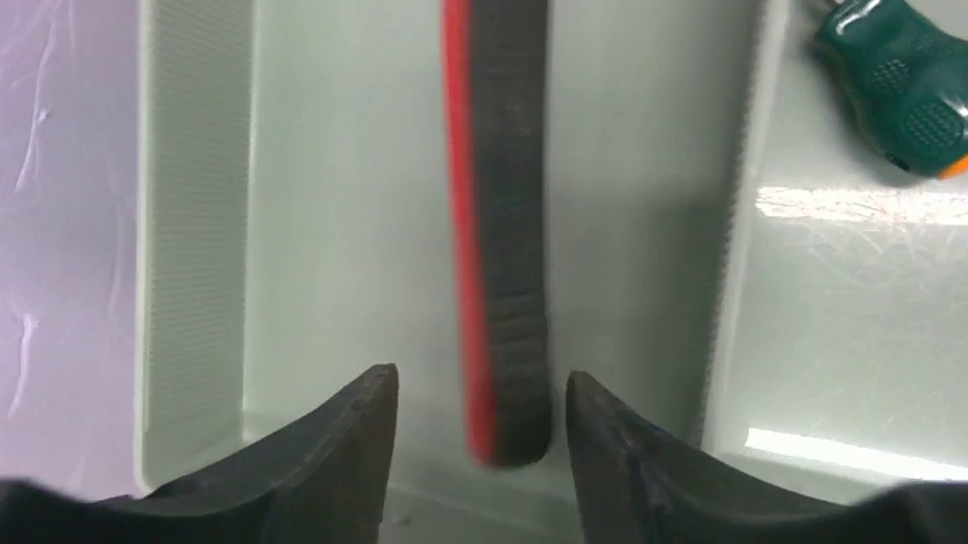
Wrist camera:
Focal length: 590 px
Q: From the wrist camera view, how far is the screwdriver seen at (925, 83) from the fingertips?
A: 0.148 m
